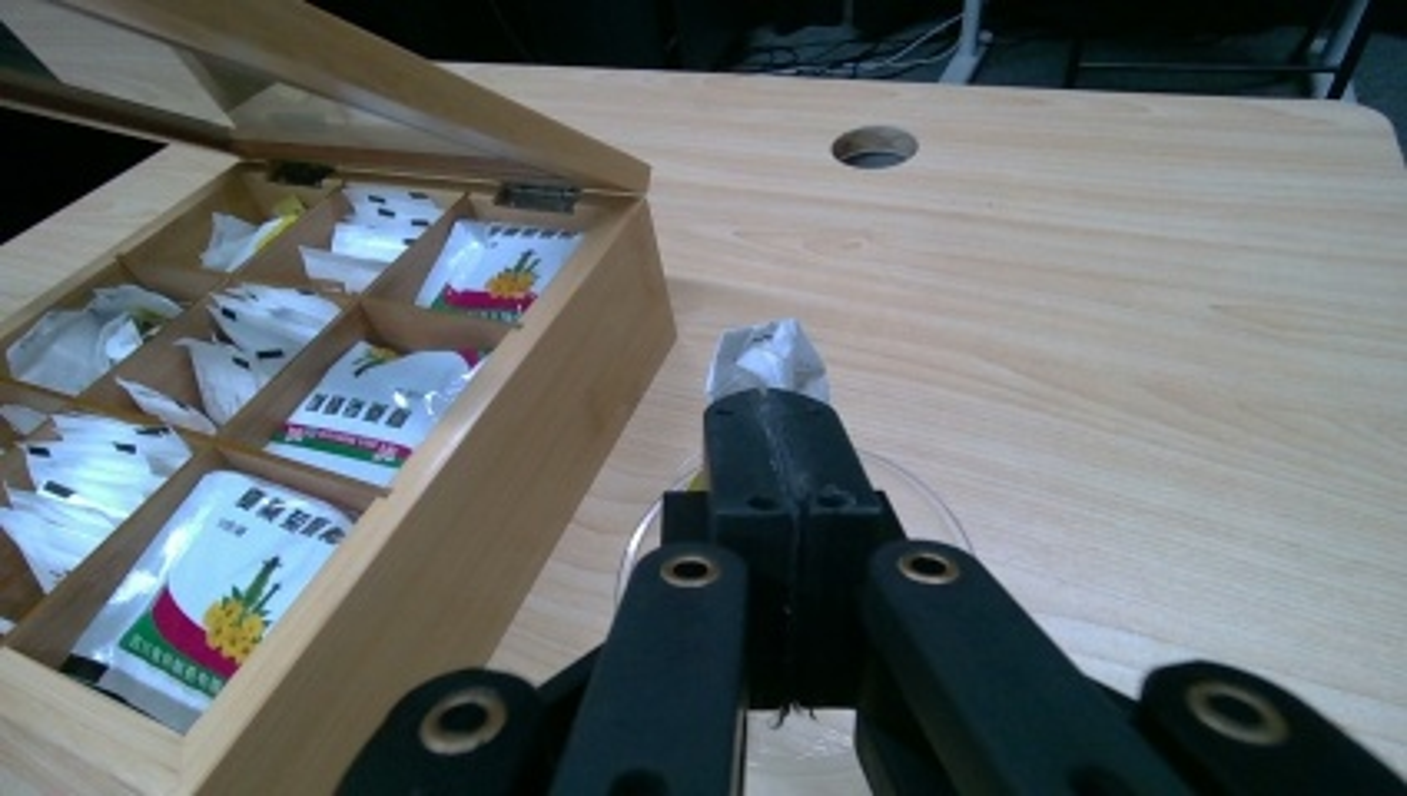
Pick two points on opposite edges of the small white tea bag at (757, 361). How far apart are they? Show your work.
Real size ≈ 2.5 cm
Edge pixels: (715, 361), (821, 361)
Apparent size = 821 - 715 = 106 px
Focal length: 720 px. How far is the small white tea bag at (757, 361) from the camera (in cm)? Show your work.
Distance = focal length × real size / apparent size = 720 × 2.5 / 106 = 17.0 cm
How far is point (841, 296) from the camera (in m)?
0.337
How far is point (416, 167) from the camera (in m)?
0.309
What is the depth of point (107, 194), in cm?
52.7
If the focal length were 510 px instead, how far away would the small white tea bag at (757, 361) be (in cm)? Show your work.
Distance = focal length × real size / apparent size = 510 × 2.5 / 106 = 12.0 cm
